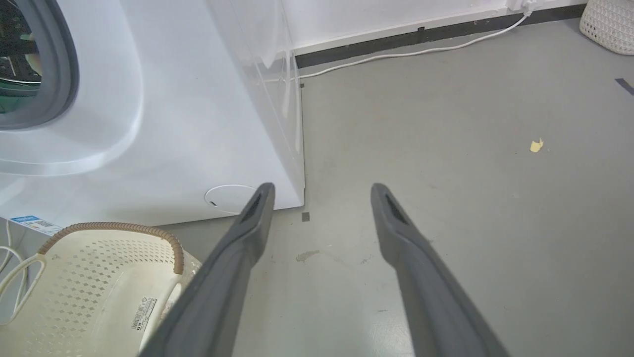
What's the depth of point 71,132 in this frame?
A: 635 mm B: 316 mm C: 1279 mm
B

Need depth of point 41,147 from the camera.
A: 582 mm B: 332 mm
B

Which is further off, point 64,53 or point 275,54?
A: point 275,54 B: point 64,53
A

Distance to the floor at 470,199 exceeds distance to point 567,302 by how much?
A: 63 mm B: 121 mm C: 33 mm
B

does point 375,288 exceed 1000 mm in distance from the camera
A: Yes B: No
B

how far away is point 261,329 from the camera in this shot
A: 410 mm B: 1178 mm C: 695 mm
A

